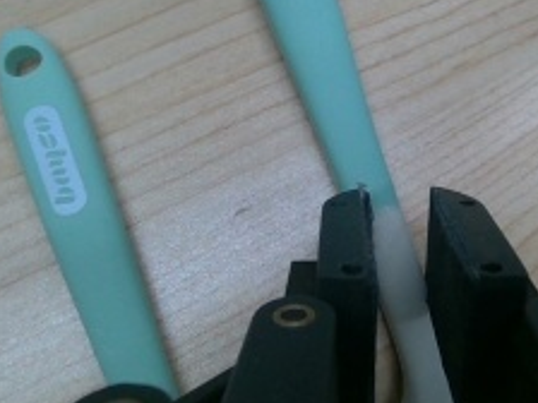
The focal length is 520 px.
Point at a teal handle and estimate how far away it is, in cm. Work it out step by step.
Pixel: (44, 111)
Edge pixels: (46, 229), (116, 205)
Size in the image = sqrt((116 - 46)^2 + (229 - 205)^2) = 74 px
True size: about 1.4 cm
Depth = focal length * true size / size in the image = 520 * 1.4 / 74 = 9.8 cm
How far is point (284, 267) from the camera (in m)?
0.11
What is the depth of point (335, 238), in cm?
8.1
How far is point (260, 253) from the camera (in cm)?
11.0
